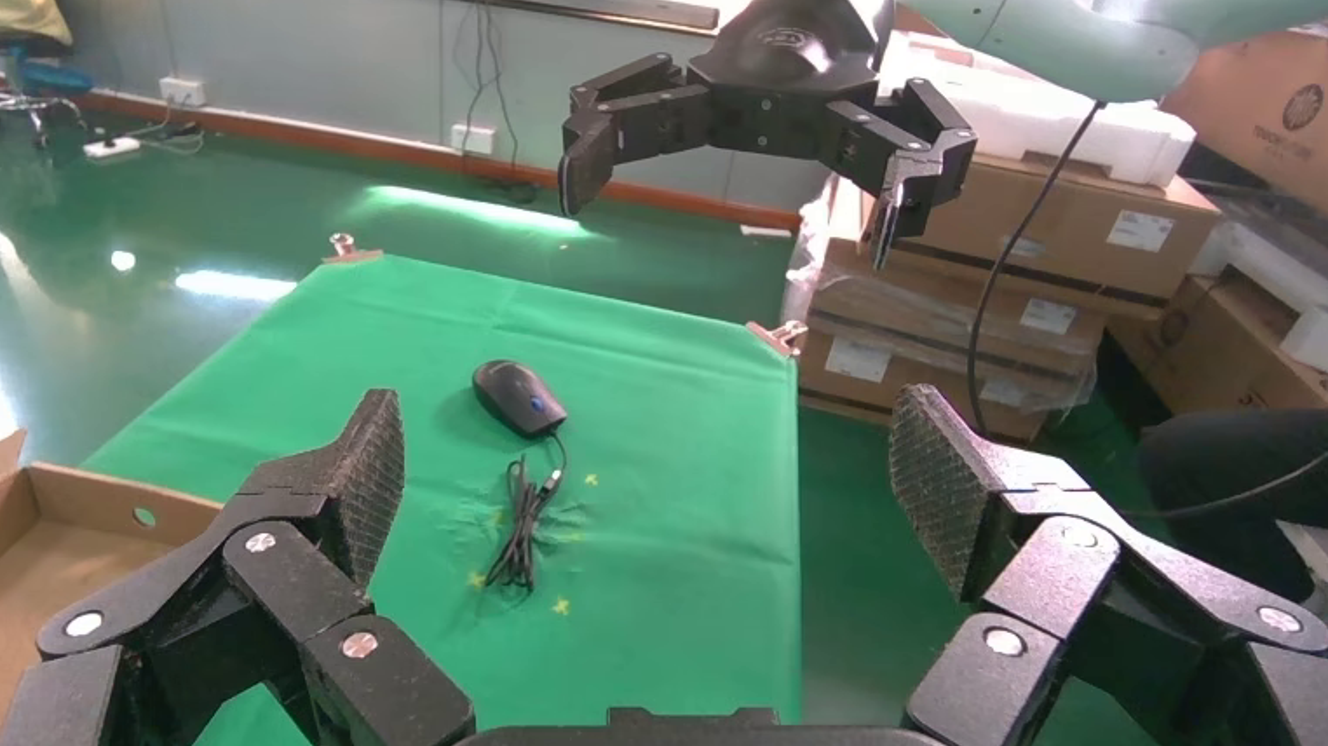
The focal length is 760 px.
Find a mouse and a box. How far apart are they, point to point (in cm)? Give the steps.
Mouse: pixel (514, 396), depth ~ 73.6 cm
Box: pixel (11, 537), depth ~ 53.0 cm
Offset in the image plane ~ 34.6 cm
Depth offset = 73.6 - 53.0 = 20.6 cm
Total distance = sqrt(offset in the image plane**2 + depth offset**2) = sqrt(34.6**2 + 20.6**2) = 40.3 cm
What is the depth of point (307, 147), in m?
3.512
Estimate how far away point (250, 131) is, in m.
3.532
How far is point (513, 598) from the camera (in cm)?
56.4
